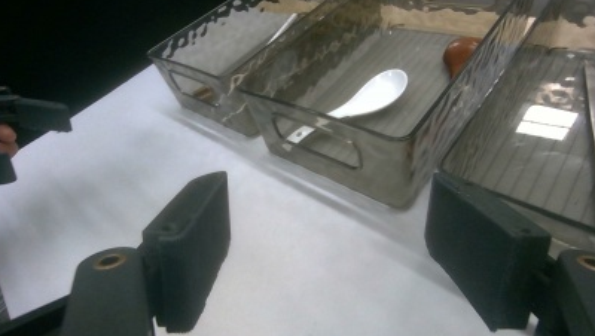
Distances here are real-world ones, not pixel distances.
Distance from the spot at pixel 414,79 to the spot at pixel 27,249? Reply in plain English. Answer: It's about 16.9 inches.
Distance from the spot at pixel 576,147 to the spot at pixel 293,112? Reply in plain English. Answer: It's about 8.3 inches.
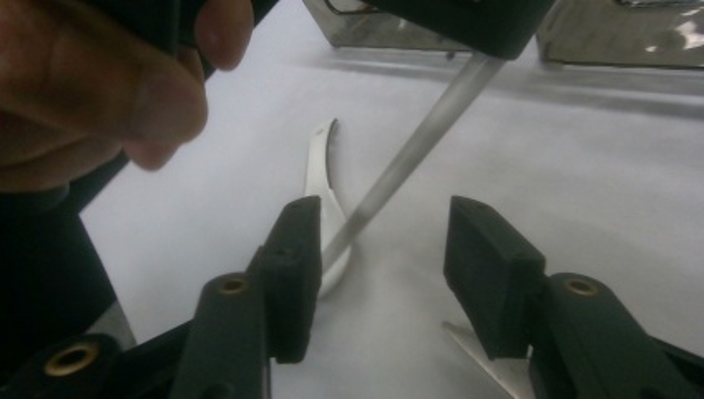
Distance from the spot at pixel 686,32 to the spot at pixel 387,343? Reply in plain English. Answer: It's about 6.3 inches.
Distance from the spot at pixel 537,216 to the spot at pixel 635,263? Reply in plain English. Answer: It's about 1.4 inches.
